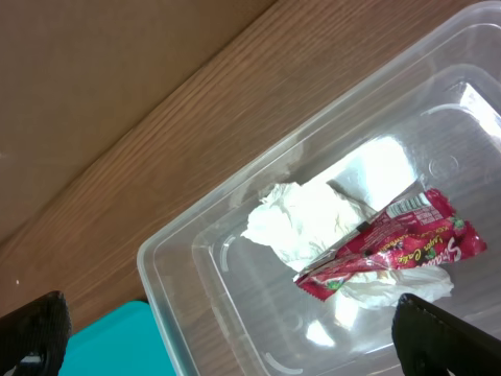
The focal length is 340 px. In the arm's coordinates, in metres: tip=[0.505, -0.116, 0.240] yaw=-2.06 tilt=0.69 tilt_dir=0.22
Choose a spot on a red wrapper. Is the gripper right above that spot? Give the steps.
Red wrapper: at (416, 235)
Spot straight below the gripper: (345, 248)
Offset right in the image ≈ 0.050 m
Offset up in the image ≈ 0.011 m
Image right, in the arm's axes = (cos(yaw), sin(yaw)) = (cos(-2.06), sin(-2.06)) = (-0.470, -0.883)
Image up, in the arm's axes = (-sin(yaw), cos(yaw)) = (0.883, -0.470)
Move = offset right · image right + offset up · image up = 0.050 · (-0.470, -0.883) + 0.011 · (0.883, -0.470) = (-0.014, -0.049) m
Target = tip + move = (0.505, -0.116) + (-0.014, -0.049) = (0.491, -0.165) m
Distance to move = √((-0.014)² + (-0.049)²) = 0.051 m
Lined up (within 0.02 m)? 0.051 ≥ 0.02, so no
